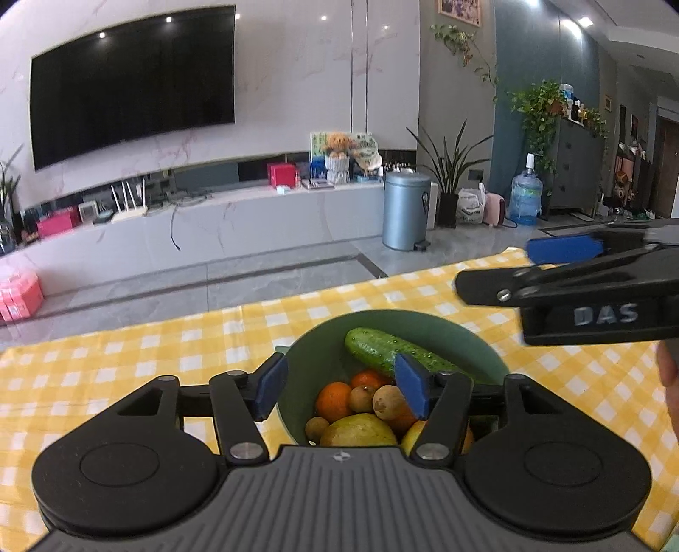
Estimate the distance from the camera to the metal bin @ (x=405, y=212). Measure in metres. No need to be exact. Digits only.

1.61

From where this photo was taken, how far away is the green bowl @ (x=323, y=340) in metres? No need to be exact. Digits only.

0.30

Can you estimate how far the metal bin @ (x=405, y=212) is from the yellow-green fruit @ (x=357, y=431) in metres? No need to be exact. Digits only.

1.51

Say which is nearer to the lens: the cucumber @ (x=378, y=350) or the surface at (x=289, y=80).

cucumber @ (x=378, y=350)

How far is the yellow-green fruit @ (x=357, y=431) from where the picture was taken in metres? No need to be exact. Digits only.

0.22

How far off is the green bowl @ (x=323, y=340) from the cucumber @ (x=378, y=350) in metres? No need to be exact. Digits only.

0.06

Assess if the yellow checked tablecloth @ (x=127, y=361) is at a larger distance from the camera than the surface at (x=152, y=291).

no

So how far away from us is the surface at (x=102, y=149) in this picture in metres? No need to be exact. Digits only.

1.23

